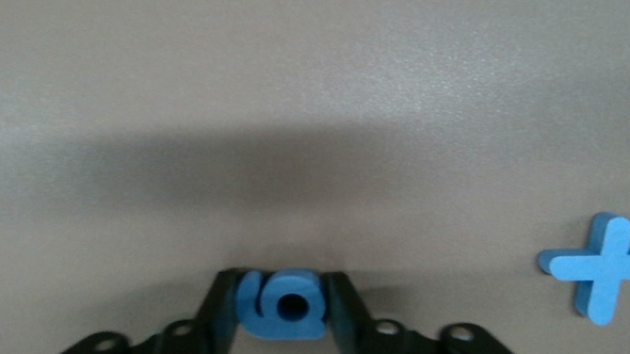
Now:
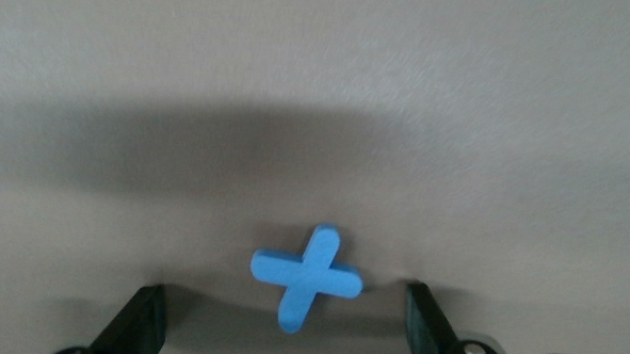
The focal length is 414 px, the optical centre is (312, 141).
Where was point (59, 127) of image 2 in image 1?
[331, 180]
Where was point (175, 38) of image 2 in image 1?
[423, 72]
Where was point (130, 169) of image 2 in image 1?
[406, 203]
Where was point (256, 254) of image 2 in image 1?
[548, 256]
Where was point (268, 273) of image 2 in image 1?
[568, 272]
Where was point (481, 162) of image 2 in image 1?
out of view
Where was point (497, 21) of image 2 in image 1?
out of view
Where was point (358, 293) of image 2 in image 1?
out of view
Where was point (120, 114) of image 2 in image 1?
[387, 155]
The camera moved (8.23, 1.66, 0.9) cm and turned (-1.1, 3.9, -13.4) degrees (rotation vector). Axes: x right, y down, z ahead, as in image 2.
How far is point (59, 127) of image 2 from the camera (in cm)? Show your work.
In image 1: (331, 180)
Lens distortion: small
Corrected for the turn = (331, 180) rotated by (1.1, -3.9, 13.4) degrees = (294, 172)
Disparity in x = 294 - 59 = 235 px
Pixels from centre = 294 - 312 = -18 px
Depth = (focal length * move right - pixels from centre * move ahead) / disparity = (414 * 8.23 - (-18) * 0.9) / 235 = (3407.22 - (-16.2)) / 235 = 3423.42 / 235 = 14.6 cm
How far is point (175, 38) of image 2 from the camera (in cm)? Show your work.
In image 1: (423, 72)
Lens distortion: small
Corrected for the turn = (423, 72) rotated by (1.1, -3.9, 13.4) degrees = (407, 89)
Disparity in x = 407 - 175 = 232 px
Pixels from centre = 407 - 312 = 95 px
Depth = (focal length * move right - pixels from centre * move ahead) / disparity = (414 * 8.23 - 95 * 0.9) / 232 = (3407.22 - 85.5) / 232 = 3321.72 / 232 = 14.3 cm
